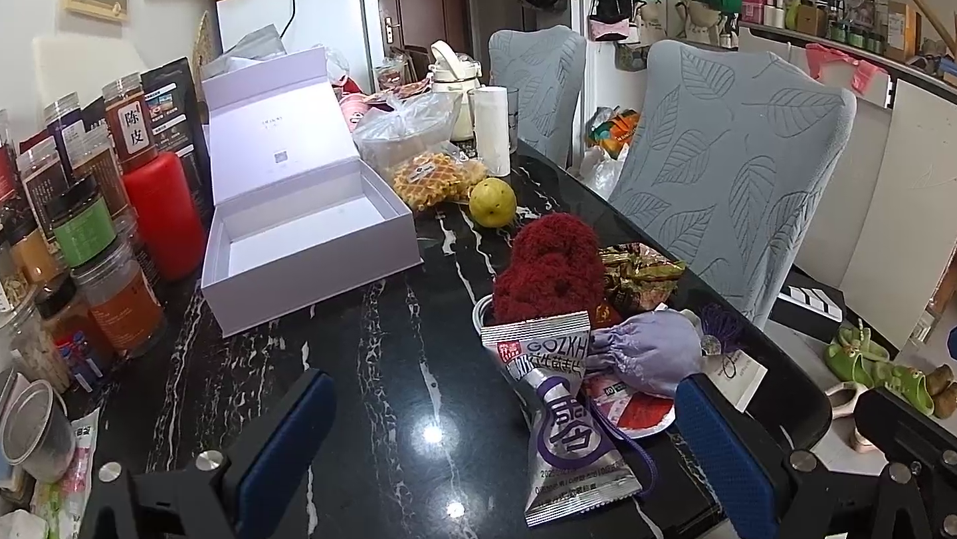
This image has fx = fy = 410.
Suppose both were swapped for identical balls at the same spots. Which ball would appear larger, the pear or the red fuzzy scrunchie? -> the red fuzzy scrunchie
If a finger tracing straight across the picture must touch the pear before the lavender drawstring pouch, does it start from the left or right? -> left
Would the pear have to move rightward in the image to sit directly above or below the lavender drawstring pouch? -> yes
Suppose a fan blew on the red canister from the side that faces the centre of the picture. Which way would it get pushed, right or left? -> left
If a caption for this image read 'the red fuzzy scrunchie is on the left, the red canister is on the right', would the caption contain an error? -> yes
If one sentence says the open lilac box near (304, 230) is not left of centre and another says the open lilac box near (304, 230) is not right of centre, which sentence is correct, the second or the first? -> the second
